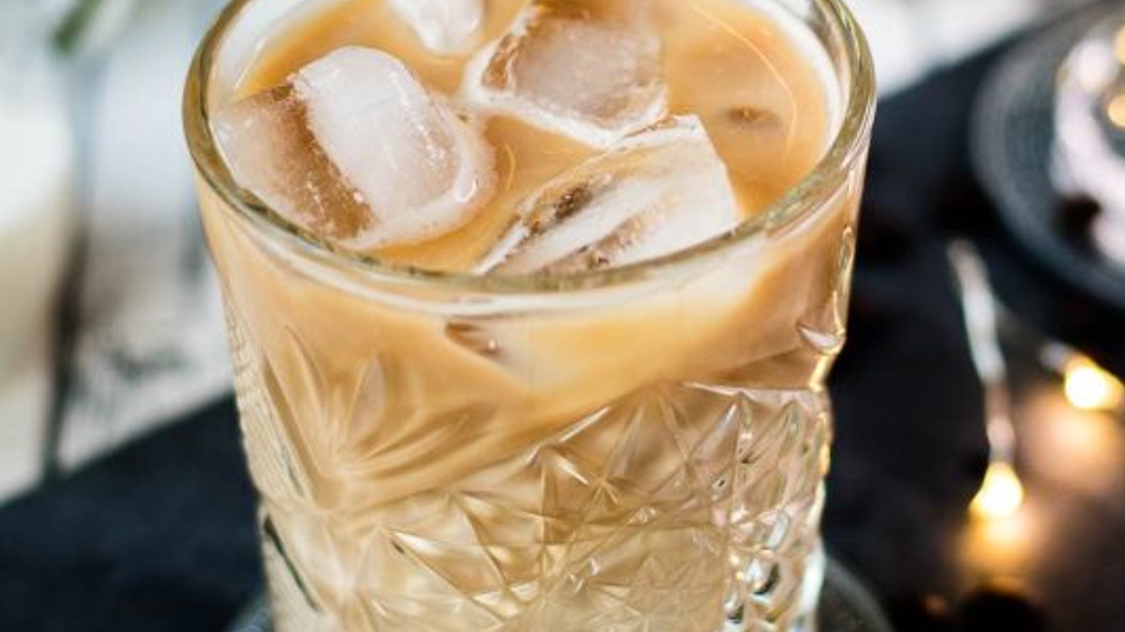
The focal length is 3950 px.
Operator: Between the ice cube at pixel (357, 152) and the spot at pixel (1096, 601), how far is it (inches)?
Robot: Roughly 5.7 inches.
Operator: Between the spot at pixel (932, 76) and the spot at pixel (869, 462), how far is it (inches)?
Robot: Roughly 4.1 inches.
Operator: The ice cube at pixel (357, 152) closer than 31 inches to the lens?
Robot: yes
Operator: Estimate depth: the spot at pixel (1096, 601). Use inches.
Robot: Depth: 22.4 inches.
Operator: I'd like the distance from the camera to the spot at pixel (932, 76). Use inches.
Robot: Its depth is about 26.6 inches.
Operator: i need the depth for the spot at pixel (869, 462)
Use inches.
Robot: It's 23.3 inches away.
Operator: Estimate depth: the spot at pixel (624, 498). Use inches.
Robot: It's roughly 19.4 inches from the lens.
